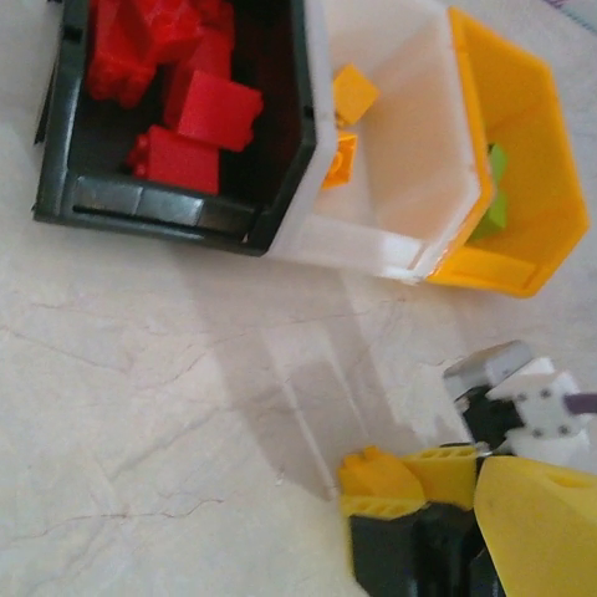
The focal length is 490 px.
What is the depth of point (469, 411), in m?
0.21
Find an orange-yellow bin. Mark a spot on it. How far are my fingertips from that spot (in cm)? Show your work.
Where the fingertips would meet: at (230, 484), depth ~ 9.3 cm
Orange-yellow bin: at (514, 111), depth ~ 39.0 cm
Forward = object depth - fingertip depth = 39.0 - 9.3 = 29.7 cm
Right of the fingertips ~ 23.1 cm
Down from the fingertips ~ -18.7 cm
Total distance = sqrt(forward**2 + right**2 + down**2) = sqrt(29.7**2 + 23.1**2 + (-18.7)**2) = 42.0 cm
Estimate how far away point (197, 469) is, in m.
0.25
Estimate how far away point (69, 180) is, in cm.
20.7
